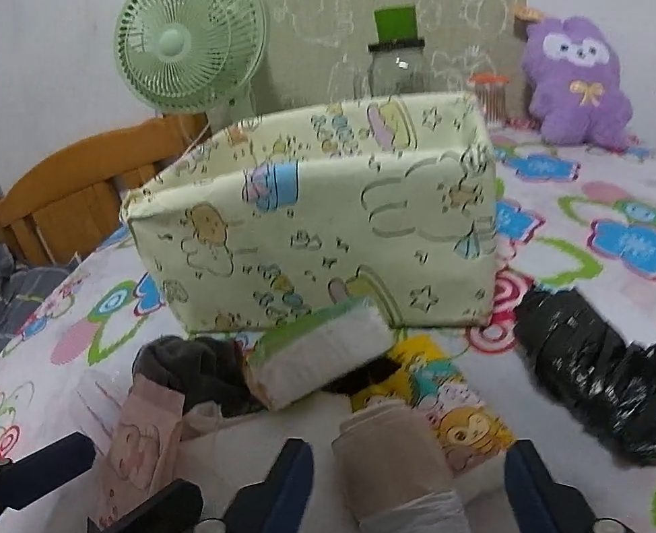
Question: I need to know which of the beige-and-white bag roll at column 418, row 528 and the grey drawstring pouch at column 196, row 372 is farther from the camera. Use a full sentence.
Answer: When the beige-and-white bag roll at column 418, row 528 and the grey drawstring pouch at column 196, row 372 are compared by camera distance, the farther is the grey drawstring pouch.

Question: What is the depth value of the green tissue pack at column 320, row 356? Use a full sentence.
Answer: The green tissue pack at column 320, row 356 lies at roughly 14.6 cm from the camera.

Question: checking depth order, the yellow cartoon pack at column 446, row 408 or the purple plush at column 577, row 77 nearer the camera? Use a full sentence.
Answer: Between the yellow cartoon pack at column 446, row 408 and the purple plush at column 577, row 77, the one that comes first in depth is the yellow cartoon pack.

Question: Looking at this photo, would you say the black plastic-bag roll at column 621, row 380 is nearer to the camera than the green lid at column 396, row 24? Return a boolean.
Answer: true

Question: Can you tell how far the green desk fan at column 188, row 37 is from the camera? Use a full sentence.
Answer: The camera sees the green desk fan at column 188, row 37 at a depth of 42.8 cm.

